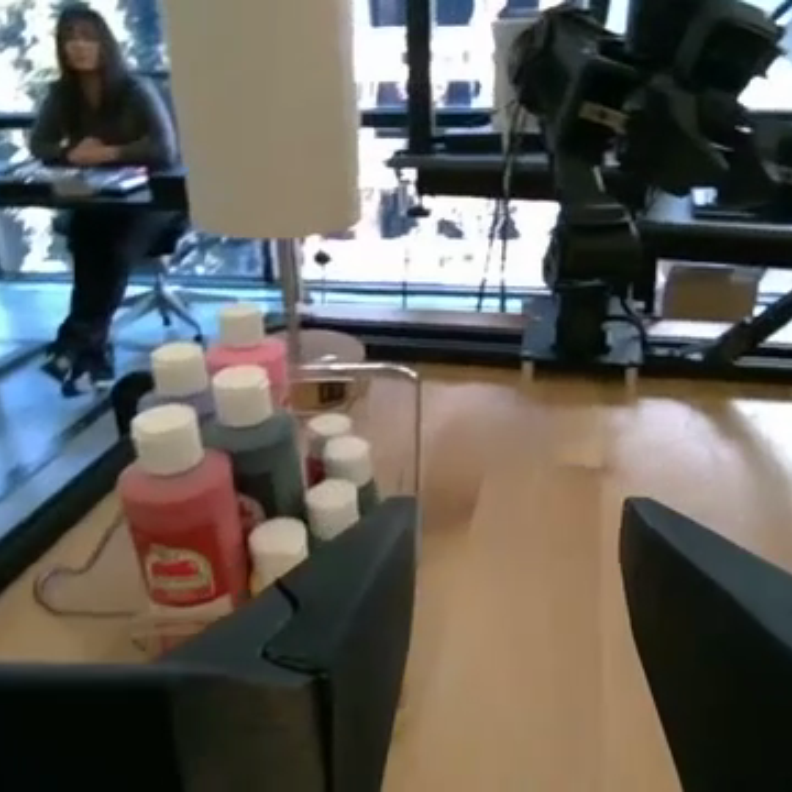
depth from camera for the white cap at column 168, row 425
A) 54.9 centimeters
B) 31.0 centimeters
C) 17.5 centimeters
B
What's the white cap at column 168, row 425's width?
2.6 centimeters.
